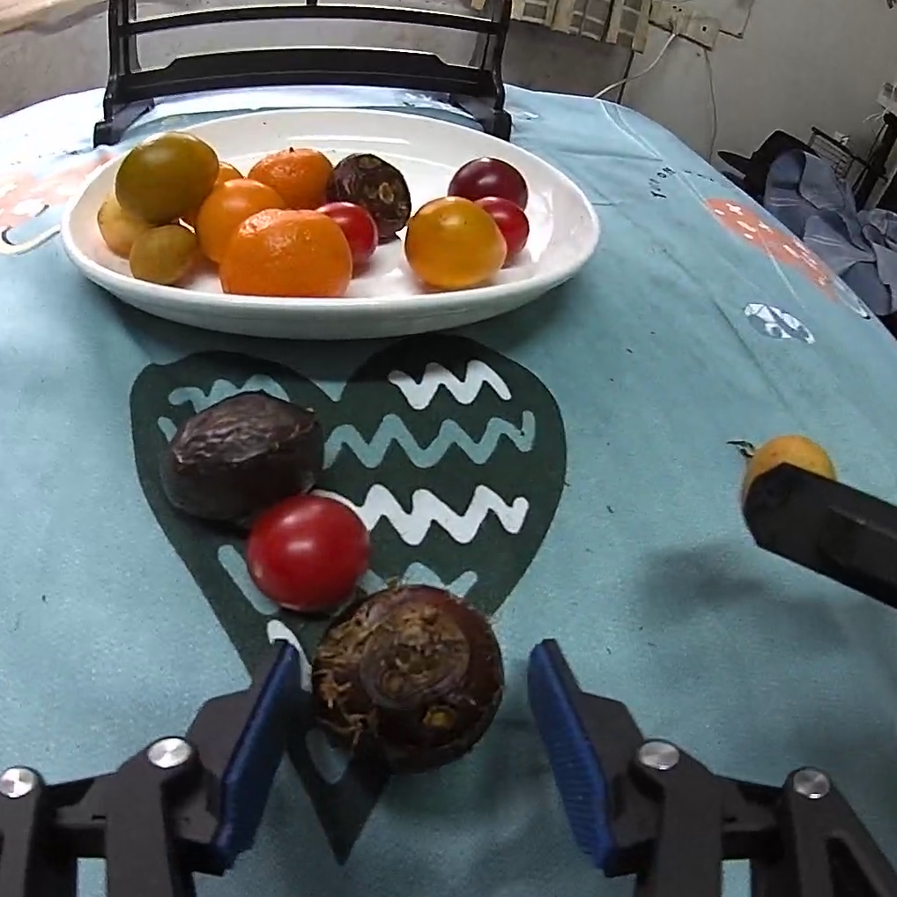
Could you tell me whether the red cherry tomato would fit into a gap 5 cm wide?
(1) Yes
(2) No
(1)

Distance from camera: which is greater, the black wooden stand or the wrinkled dark purple passion fruit?
(1) the black wooden stand
(2) the wrinkled dark purple passion fruit
(1)

Say the depth of the red cherry tomato.
(1) 40.6 cm
(2) 11.8 cm
(3) 75.1 cm
(4) 21.9 cm
(2)

